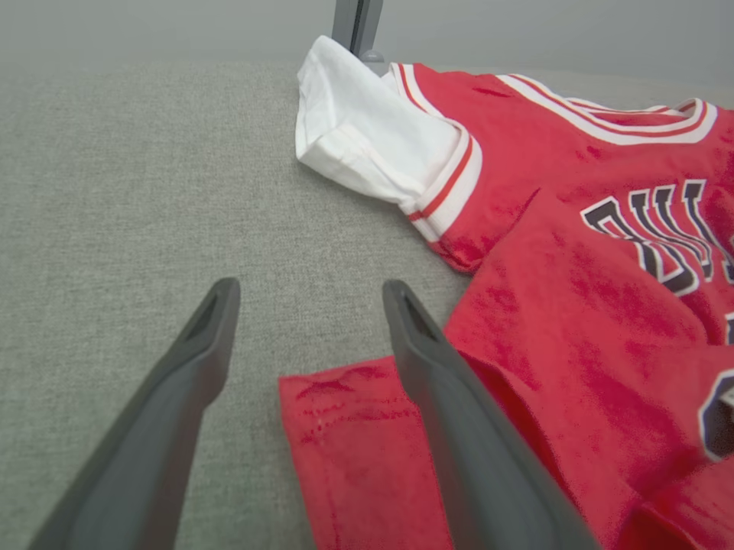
Query: whats closer to the camera point (404, 315) or point (474, 204)
Result: point (404, 315)
Query: What distance is point (235, 164) from the camera at? Roughly is fine.
Result: 18 cm
Query: Can you tell how far point (10, 114) is from the camera? Roughly is fine.
Result: 18 cm
Query: Calculate the distance from point (229, 443) to point (592, 349). Roughly is fine.
Result: 13 cm
Query: Is point (592, 349) in excess of 30 cm from the lens? Write 1 for yes and 0 for no.
Result: 0
Query: More than 6 cm between the camera and point (229, 443)? Write 1 for yes and 0 for no.
Result: 1
Query: the depth at point (175, 459)? Roughly is fine.
Result: 6 cm
